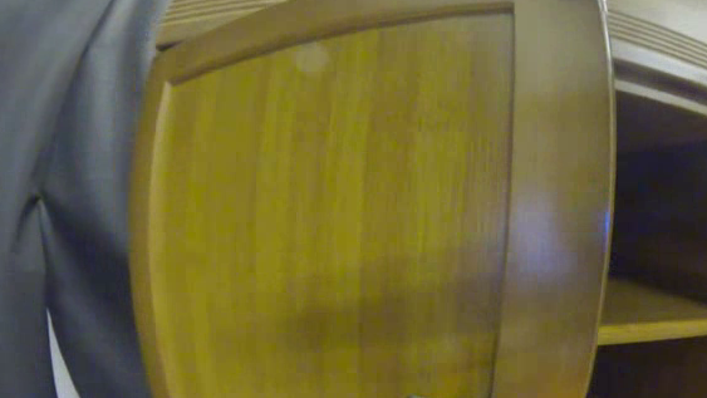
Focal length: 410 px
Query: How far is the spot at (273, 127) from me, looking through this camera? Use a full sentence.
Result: The range from the camera to the spot at (273, 127) is 130 mm.
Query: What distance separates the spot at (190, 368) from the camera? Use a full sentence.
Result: From where the picture was taken, the spot at (190, 368) is about 148 mm away.
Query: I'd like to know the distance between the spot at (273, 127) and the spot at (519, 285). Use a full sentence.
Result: Measured in 3D, the distance from the spot at (273, 127) to the spot at (519, 285) is 94 mm.
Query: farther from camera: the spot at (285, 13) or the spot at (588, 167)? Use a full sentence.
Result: Depth comparison of the spot at (285, 13) and the spot at (588, 167): the farther is the spot at (285, 13).
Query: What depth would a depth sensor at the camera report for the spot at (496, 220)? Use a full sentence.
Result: The spot at (496, 220) has a depth from the camera of 97 mm.
